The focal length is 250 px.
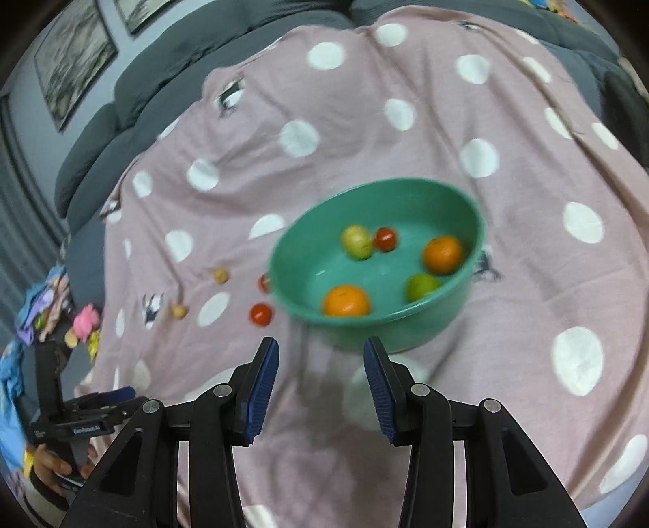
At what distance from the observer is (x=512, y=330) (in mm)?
171

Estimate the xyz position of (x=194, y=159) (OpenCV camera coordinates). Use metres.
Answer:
(-0.254, -0.235, 0.406)

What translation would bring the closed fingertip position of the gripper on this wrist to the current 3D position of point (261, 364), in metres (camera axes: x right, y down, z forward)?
(-0.026, -0.002, -0.036)

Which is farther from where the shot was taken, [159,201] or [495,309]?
[159,201]

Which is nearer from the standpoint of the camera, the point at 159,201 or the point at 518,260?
the point at 518,260

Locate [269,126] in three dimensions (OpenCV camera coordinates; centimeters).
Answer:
(-9.6, -26.8, 37.7)

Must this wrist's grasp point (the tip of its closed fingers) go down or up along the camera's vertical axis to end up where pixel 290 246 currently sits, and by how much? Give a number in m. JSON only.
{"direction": "up", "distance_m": 0.071}

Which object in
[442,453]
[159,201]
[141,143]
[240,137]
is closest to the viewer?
[442,453]

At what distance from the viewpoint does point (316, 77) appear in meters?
0.333

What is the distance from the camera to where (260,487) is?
5.70 inches

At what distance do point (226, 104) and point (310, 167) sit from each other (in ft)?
0.718

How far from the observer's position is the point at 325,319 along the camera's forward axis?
0.164m

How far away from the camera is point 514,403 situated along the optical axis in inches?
5.21

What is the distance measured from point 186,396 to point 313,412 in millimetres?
143

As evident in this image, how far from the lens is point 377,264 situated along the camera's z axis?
294 mm

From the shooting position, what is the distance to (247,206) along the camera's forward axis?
0.452m

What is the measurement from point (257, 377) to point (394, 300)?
0.619ft

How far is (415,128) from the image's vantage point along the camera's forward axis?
14.85 inches

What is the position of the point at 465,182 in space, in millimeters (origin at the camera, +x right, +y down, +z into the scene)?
(221, -148, 323)

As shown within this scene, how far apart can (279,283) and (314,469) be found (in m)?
0.168

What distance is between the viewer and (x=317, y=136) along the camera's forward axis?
1.276ft

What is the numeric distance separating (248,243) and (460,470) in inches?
16.71

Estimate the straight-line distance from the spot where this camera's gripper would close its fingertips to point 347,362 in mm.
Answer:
96

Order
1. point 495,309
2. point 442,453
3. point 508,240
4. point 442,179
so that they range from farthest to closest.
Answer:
point 442,179
point 508,240
point 495,309
point 442,453

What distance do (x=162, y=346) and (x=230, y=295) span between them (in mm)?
153

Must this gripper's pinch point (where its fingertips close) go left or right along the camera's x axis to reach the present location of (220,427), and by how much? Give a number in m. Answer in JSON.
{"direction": "left", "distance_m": 0.031}
